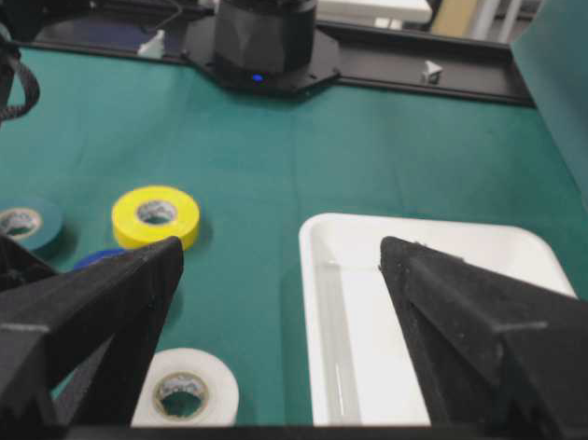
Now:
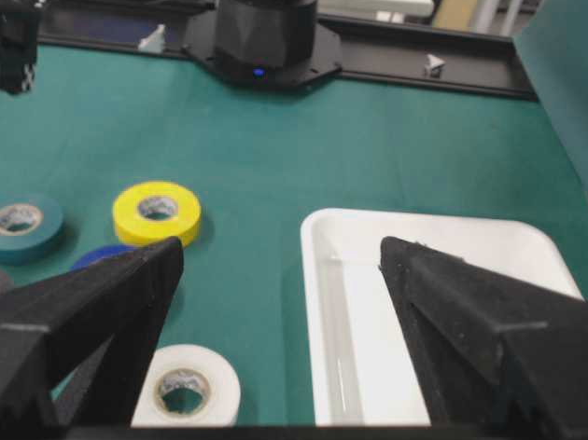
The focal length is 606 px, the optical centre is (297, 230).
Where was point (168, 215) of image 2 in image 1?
[167, 220]
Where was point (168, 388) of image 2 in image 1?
[167, 391]
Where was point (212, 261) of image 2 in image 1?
[211, 265]
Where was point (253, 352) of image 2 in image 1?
[252, 356]
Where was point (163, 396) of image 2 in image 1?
[162, 400]
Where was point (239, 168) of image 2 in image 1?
[238, 173]
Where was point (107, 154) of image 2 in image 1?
[107, 158]
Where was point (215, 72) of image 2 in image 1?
[214, 77]
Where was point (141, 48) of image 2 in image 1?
[141, 53]
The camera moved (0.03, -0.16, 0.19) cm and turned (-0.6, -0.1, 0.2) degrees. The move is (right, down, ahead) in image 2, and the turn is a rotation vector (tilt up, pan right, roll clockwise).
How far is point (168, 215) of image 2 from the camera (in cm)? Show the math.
Same point in image 1: (167, 220)
Lens distortion: small
With the camera's turn undone = (167, 220) rotated by (0.6, 0.1, -0.2) degrees = (168, 214)
Parallax in y = 214 - 215 = -1 px, too small to triangulate
Depth by eye ~ 53.1 cm
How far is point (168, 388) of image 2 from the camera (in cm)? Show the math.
Same point in image 1: (167, 391)
Lens distortion: small
With the camera's turn undone = (167, 391) rotated by (0.6, 0.1, -0.2) degrees = (169, 385)
Parallax in y = 385 - 388 = -3 px, too small to triangulate
Depth by eye ~ 39.8 cm
